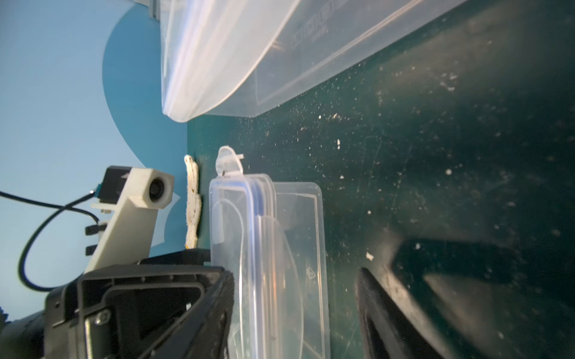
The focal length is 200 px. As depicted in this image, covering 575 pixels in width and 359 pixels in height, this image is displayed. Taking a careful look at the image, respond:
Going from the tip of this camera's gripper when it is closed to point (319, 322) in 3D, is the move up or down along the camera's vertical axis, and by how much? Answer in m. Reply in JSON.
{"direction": "down", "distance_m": 0.047}

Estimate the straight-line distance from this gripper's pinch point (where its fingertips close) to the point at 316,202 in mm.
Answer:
58

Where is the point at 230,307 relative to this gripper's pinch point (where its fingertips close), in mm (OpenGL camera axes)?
(-28, -10, 0)

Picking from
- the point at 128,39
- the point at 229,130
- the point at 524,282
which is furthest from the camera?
the point at 128,39

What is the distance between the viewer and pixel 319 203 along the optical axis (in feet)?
0.46

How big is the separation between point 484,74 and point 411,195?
0.05 meters

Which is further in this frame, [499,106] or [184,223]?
[184,223]

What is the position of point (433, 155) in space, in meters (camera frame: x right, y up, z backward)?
(0.061, 0.006, -0.085)

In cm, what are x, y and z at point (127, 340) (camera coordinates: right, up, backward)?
(-9.4, -9.3, -11.8)

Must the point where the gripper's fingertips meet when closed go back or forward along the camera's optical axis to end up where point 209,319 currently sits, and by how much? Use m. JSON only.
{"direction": "back", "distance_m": 0.024}

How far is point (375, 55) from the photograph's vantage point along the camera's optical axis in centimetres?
10.6

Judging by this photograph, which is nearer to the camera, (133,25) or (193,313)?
(193,313)

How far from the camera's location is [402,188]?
0.10 meters

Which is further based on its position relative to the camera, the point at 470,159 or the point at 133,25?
the point at 133,25

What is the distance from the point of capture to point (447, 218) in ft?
0.27

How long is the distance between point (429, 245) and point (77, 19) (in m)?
0.81

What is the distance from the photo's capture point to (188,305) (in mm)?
141

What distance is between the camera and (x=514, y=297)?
0.216 feet

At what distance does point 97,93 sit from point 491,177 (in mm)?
747

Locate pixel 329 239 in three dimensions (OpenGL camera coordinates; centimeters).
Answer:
(2.7, -4.2, -13.2)

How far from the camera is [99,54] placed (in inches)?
20.51

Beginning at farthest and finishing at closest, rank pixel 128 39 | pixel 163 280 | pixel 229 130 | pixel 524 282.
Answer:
1. pixel 128 39
2. pixel 229 130
3. pixel 163 280
4. pixel 524 282

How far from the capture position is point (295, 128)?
6.39 inches

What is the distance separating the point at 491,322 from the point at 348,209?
6.7 centimetres

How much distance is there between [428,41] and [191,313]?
13.6 cm

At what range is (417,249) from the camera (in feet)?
0.29

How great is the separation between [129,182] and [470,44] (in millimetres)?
231
